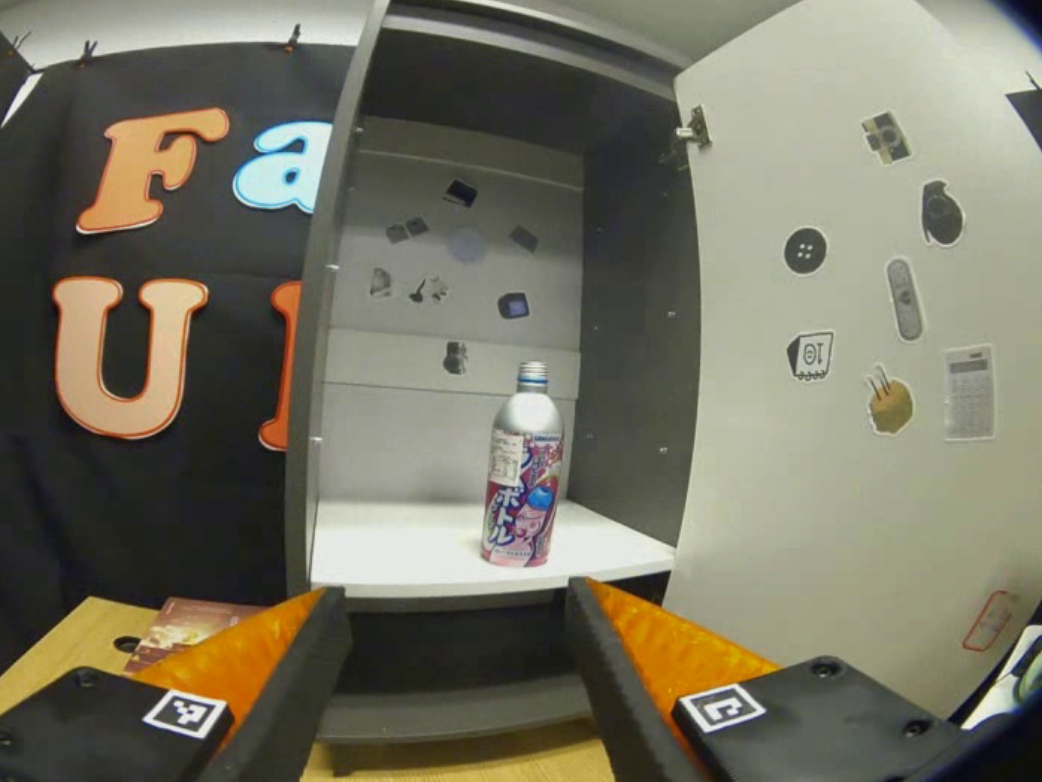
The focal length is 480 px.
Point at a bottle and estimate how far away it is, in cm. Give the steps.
Position in the image: (523, 470)
Edges: (489, 461), (562, 468)
Apparent size = sqrt((562 - 489)^2 + (468 - 461)^2) = 73 px
True size: about 6.4 cm
Depth = focal length * true size / apparent size = 480 * 6.4 / 73 = 42.1 cm
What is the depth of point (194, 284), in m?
0.708
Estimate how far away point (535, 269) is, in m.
0.672
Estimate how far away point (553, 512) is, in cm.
40.3
